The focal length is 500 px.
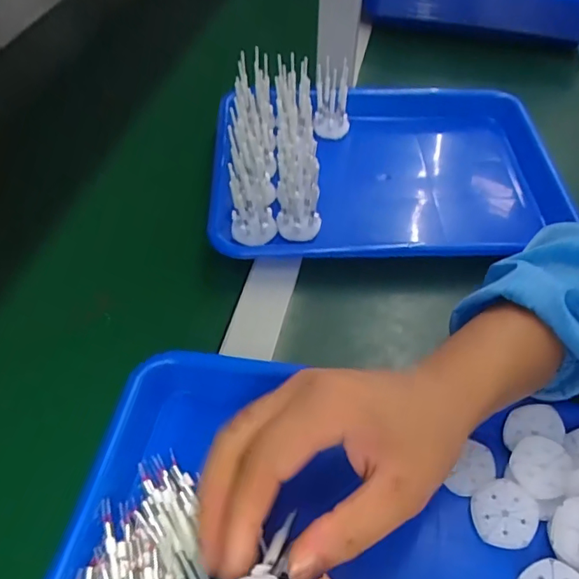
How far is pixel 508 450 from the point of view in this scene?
318 mm

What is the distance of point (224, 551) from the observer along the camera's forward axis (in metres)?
0.206

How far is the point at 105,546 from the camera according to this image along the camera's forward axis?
279mm

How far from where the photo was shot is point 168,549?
289 millimetres

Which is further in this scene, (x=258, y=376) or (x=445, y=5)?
(x=445, y=5)

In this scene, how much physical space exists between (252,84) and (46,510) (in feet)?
2.239

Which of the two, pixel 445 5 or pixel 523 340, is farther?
pixel 445 5

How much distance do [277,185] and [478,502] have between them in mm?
314

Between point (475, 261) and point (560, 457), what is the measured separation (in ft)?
0.609

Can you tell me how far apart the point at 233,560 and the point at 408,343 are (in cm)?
22.6

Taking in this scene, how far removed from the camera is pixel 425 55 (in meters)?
0.737

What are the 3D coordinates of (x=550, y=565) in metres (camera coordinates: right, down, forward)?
(0.149, 0.158, 0.266)

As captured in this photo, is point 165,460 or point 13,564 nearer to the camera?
point 165,460

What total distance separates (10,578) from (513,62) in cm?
102.3

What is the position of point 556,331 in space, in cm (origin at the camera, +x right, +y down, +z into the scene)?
(16.2, 2.6, 29.1)

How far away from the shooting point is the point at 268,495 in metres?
0.211

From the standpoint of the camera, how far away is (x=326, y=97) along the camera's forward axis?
21.04 inches

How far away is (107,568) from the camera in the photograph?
27.2 centimetres

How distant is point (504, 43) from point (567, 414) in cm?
59.3

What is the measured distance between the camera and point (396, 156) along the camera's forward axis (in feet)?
1.738

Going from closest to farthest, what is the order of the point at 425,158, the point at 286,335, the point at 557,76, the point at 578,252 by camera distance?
the point at 578,252 → the point at 286,335 → the point at 425,158 → the point at 557,76

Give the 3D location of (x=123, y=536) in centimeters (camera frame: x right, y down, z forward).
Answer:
(-9.2, 13.8, 28.5)

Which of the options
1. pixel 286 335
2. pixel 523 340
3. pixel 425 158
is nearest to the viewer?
pixel 523 340
